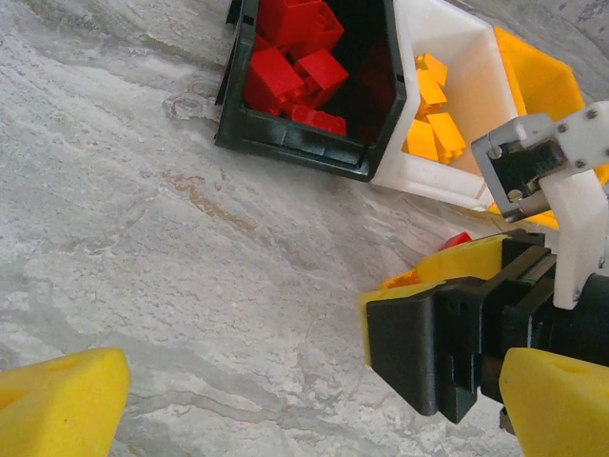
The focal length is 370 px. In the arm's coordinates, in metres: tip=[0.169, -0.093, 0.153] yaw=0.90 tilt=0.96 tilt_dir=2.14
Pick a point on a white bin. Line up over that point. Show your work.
White bin: at (476, 52)
Going straight down, the gripper lands at: (207, 388)
Gap right in the image ≈ 0.209 m
Gap up in the image ≈ 0.301 m
Image right, in the arm's axes = (cos(yaw), sin(yaw)) = (cos(0.90), sin(0.90)) = (0.622, 0.783)
Image up, in the arm's axes = (-sin(yaw), cos(yaw)) = (-0.783, 0.622)
Move = gap right × image right + gap up × image up = 0.209 × (0.622, 0.783) + 0.301 × (-0.783, 0.622) = (-0.106, 0.351) m
New position = tip + move = (0.169, -0.093) + (-0.106, 0.351) = (0.063, 0.258) m
Length of the move = √((-0.106)² + 0.351²) = 0.367 m
Lined up before the move (within 0.02 m)? 0.367 ≥ 0.02, so no
